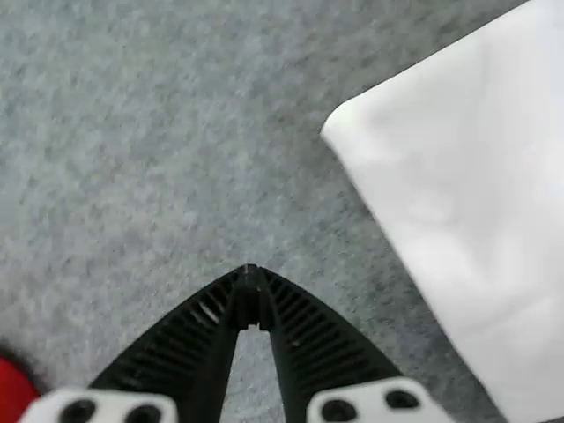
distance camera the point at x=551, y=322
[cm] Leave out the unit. 17.3
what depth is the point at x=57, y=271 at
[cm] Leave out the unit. 19.2
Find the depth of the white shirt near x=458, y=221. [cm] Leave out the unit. 17.6
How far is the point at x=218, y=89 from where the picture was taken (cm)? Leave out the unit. 18.5
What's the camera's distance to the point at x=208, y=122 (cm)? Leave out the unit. 18.6
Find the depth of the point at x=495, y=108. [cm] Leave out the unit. 17.5
